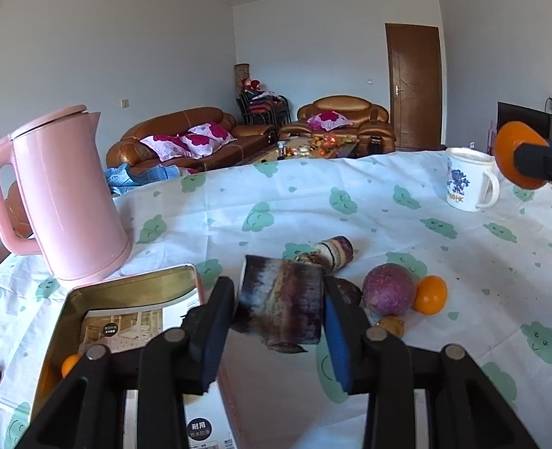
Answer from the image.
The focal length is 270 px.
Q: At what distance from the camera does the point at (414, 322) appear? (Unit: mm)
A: approx. 214 mm
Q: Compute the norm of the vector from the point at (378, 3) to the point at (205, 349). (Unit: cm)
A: approx. 479.4 cm
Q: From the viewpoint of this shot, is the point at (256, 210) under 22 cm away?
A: no
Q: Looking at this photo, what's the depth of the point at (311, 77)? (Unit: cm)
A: approx. 387.3 cm
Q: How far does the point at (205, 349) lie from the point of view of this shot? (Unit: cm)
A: approx. 7.4 cm
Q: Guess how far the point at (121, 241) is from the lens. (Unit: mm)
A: approx. 346 mm
